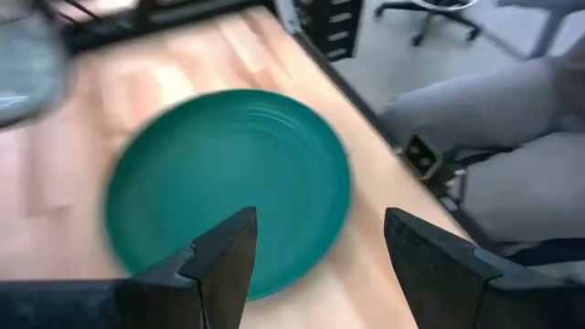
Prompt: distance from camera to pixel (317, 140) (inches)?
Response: 13.6 in

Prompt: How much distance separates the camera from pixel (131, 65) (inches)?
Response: 18.0 in

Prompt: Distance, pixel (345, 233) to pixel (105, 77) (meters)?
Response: 0.417 m

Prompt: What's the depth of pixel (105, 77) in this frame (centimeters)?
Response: 44.1 cm

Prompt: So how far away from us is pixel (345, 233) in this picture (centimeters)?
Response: 30.5 cm

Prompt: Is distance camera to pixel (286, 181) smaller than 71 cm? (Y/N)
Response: Y

